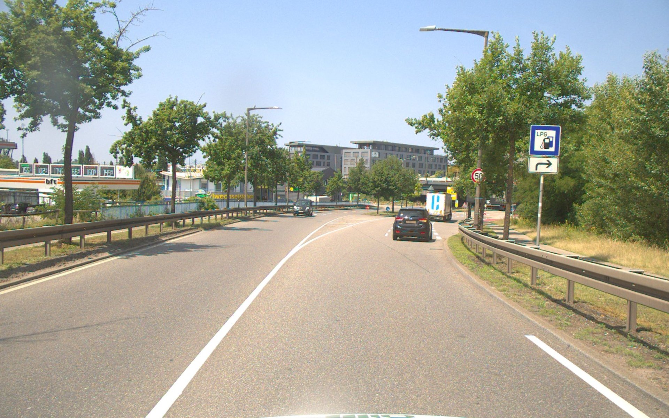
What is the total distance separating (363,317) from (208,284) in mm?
3856

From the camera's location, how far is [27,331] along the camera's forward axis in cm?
649

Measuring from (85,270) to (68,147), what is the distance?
4.89 meters

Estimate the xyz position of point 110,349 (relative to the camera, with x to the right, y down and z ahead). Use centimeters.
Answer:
(-240, 144, 590)

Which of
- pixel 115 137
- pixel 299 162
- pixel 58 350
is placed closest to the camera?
pixel 58 350

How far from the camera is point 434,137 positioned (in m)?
28.8

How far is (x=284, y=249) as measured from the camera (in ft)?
61.1

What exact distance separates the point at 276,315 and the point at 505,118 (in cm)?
961

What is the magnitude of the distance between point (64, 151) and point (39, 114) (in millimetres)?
1140

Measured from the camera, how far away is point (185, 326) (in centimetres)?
698

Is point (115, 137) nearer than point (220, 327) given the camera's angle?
No

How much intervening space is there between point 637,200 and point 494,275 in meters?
11.0

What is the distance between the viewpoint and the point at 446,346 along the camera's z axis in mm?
6276

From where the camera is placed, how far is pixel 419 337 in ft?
21.6

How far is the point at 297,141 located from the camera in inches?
2801

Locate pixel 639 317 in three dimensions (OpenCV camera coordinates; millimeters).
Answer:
(3588, 1279, 6742)

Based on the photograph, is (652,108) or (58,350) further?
(652,108)

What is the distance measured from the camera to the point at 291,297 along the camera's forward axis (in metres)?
9.34

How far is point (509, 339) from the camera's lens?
6613 mm

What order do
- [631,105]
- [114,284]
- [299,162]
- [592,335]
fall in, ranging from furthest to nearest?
[299,162], [631,105], [114,284], [592,335]

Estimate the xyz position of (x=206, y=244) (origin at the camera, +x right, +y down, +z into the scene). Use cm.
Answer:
(-465, 129, 1964)

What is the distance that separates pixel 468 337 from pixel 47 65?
1215 centimetres

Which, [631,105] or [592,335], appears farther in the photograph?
[631,105]
